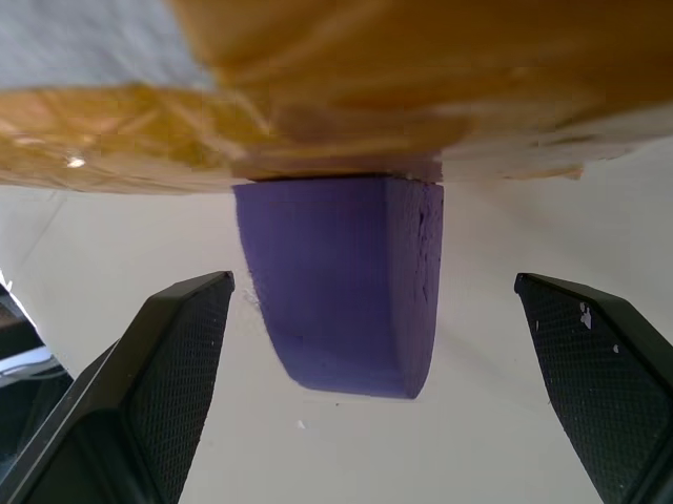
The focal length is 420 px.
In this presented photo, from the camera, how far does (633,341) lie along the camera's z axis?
0.066 metres

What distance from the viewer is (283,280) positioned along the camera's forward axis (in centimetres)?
7.3

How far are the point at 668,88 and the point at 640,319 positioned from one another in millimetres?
38

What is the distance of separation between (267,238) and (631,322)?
6.5 centimetres

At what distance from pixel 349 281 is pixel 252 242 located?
0.018 meters

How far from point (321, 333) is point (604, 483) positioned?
55 mm

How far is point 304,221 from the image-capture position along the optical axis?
0.070 metres

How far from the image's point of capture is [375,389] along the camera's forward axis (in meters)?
0.076

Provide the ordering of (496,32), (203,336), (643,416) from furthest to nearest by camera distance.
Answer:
(203,336) → (643,416) → (496,32)

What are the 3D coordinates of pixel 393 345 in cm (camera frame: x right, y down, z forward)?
(1.0, 1.6, 7.4)

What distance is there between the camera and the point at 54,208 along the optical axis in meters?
0.269

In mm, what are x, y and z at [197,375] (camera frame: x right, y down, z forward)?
(-27, 24, 80)

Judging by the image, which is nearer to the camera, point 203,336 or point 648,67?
point 648,67

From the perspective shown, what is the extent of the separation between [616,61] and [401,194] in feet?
0.120

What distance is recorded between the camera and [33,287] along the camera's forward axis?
0.955 ft

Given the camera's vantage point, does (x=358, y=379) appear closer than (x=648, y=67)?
No

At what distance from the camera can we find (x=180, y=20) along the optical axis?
0.105ft

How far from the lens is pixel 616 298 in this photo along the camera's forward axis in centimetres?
7.8

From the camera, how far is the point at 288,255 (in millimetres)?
72

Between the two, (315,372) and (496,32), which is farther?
(315,372)

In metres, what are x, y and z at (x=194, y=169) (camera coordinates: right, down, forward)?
(-0.022, -0.013, 0.064)

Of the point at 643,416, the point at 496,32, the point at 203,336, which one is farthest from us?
the point at 203,336
